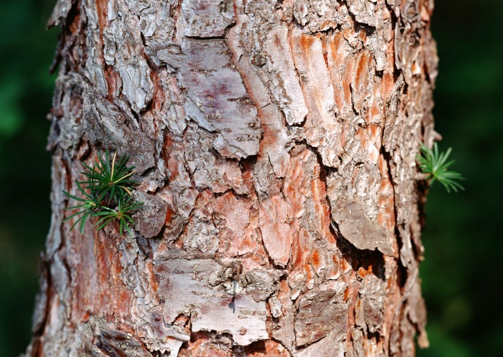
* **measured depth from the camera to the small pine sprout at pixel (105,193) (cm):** 51.8
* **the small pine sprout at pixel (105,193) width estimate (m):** 0.060
